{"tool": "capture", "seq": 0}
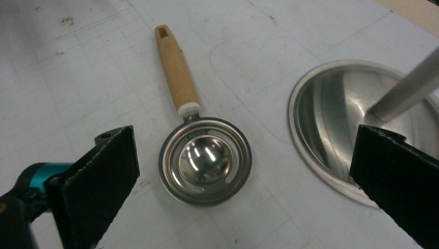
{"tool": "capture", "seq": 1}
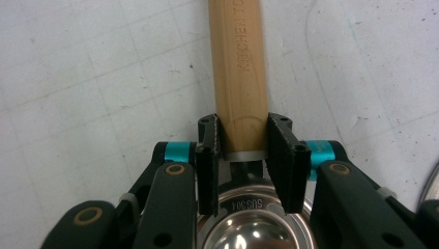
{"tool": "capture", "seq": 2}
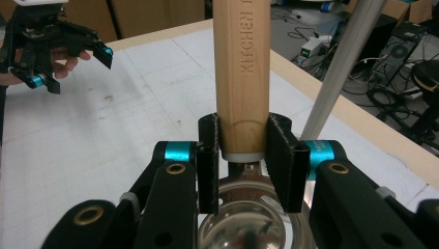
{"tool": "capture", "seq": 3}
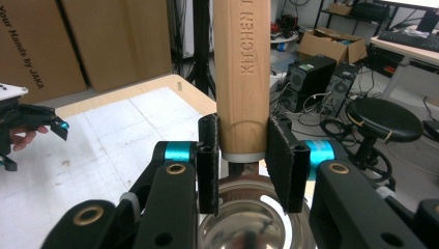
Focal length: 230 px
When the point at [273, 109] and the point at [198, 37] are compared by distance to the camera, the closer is the point at [198, 37].
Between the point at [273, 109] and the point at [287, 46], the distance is 150 centimetres.
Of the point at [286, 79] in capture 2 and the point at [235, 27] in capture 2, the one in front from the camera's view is the point at [235, 27] in capture 2.
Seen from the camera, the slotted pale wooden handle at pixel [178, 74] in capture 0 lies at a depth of 21 centimetres.
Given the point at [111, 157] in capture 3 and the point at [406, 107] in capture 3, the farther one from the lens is the point at [406, 107] in capture 3.
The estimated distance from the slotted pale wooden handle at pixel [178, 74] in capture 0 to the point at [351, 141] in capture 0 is 16 centimetres.
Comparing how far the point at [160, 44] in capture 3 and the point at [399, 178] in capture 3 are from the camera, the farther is the point at [160, 44] in capture 3.
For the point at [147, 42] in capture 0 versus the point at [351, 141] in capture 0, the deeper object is the point at [147, 42] in capture 0.
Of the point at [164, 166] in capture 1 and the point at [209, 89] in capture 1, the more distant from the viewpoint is the point at [209, 89] in capture 1.
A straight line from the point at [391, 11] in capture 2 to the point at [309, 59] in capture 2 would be 103 centimetres long.
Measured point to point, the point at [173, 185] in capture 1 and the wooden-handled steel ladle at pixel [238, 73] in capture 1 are 5 centimetres apart.
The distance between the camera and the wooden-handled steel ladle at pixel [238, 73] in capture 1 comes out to 8 centimetres.
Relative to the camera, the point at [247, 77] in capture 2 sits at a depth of 8 centimetres.
